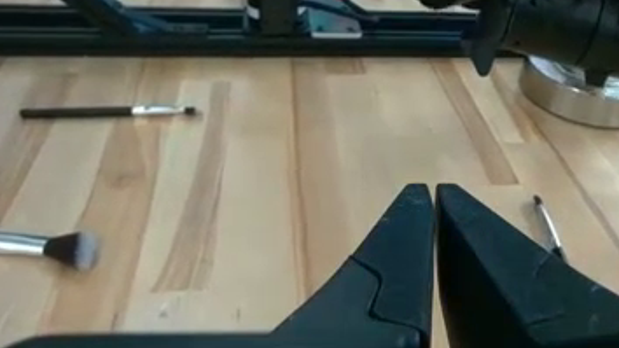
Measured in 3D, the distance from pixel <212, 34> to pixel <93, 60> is 10.9cm.
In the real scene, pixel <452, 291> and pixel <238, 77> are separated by 46.4cm, point to point.
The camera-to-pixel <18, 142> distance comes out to 45.0cm.
